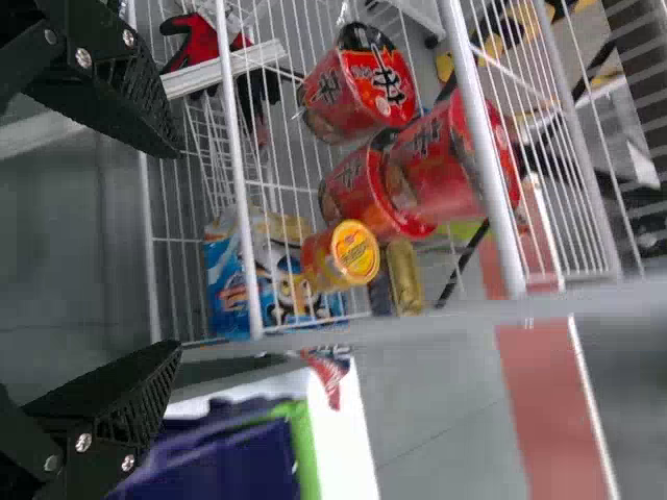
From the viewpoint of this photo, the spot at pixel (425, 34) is 1.743 m away.
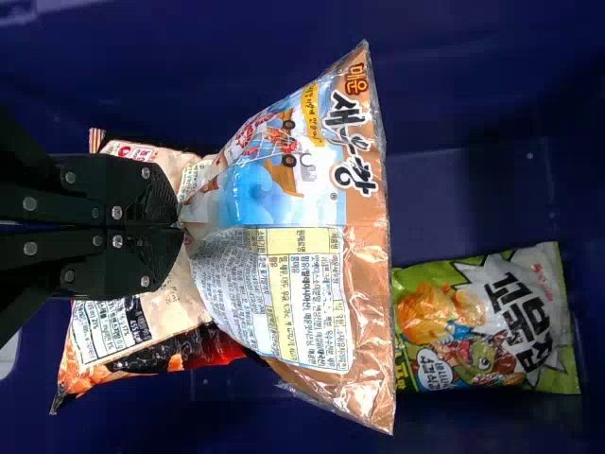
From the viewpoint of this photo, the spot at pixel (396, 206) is 0.288 m away.
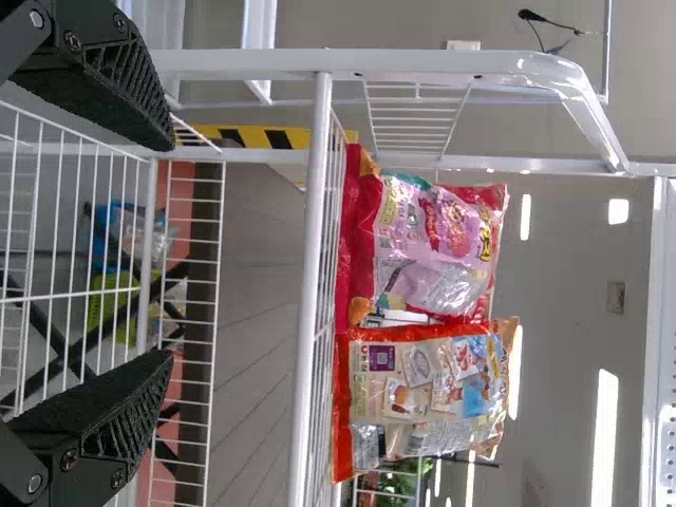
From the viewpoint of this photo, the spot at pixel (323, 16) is 1.583 m away.
